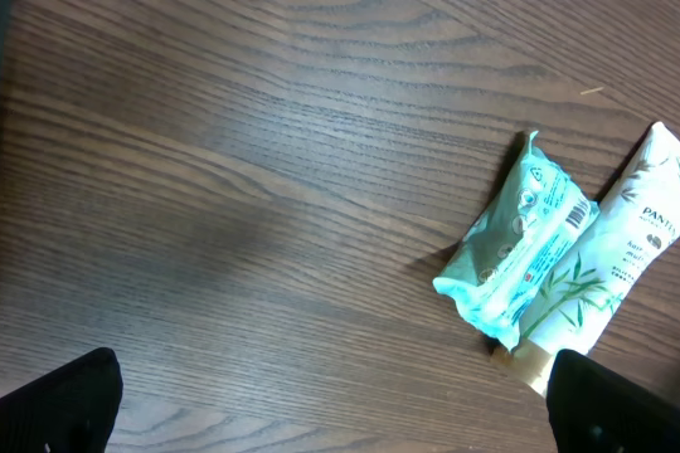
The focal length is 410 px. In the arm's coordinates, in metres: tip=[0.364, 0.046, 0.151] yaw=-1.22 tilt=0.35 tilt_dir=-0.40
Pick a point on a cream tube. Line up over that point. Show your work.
Cream tube: pixel (666, 193)
Going straight down, the gripper lands at: (262, 229)
Gap right in the image ≈ 0.284 m
Gap up in the image ≈ 0.020 m
Image right, in the arm's axes = (cos(yaw), sin(yaw)) = (cos(-1.22), sin(-1.22)) = (0.344, -0.939)
Image up, in the arm's axes = (-sin(yaw), cos(yaw)) = (0.939, 0.344)
Move = gap right · image right + gap up · image up = 0.284 · (0.344, -0.939) + 0.020 · (0.939, 0.344) = (0.116, -0.260) m
Goal = tip + move = (0.364, 0.046) + (0.116, -0.260) = (0.480, -0.214) m
Length of the move = √(0.116² + (-0.260)²) = 0.285 m
Lined up before the move (within 0.02 m)? 0.285 ≥ 0.02, so no
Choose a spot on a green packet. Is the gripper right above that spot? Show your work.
Green packet: pixel (529, 227)
Going straight down, the gripper lands at: (262, 229)
Gap right in the image ≈ 0.165 m
Gap up in the image ≈ 0.001 m
Image right, in the arm's axes = (cos(yaw), sin(yaw)) = (cos(-1.22), sin(-1.22)) = (0.344, -0.939)
Image up, in the arm's axes = (-sin(yaw), cos(yaw)) = (0.939, 0.344)
Move = gap right · image right + gap up · image up = 0.165 · (0.344, -0.939) + 0.001 · (0.939, 0.344) = (0.058, -0.155) m
Goal = tip + move = (0.364, 0.046) + (0.058, -0.155) = (0.422, -0.109) m
Length of the move = √(0.058² + (-0.155)²) = 0.165 m
Lined up (within 0.02 m)? 0.165 ≥ 0.02, so no
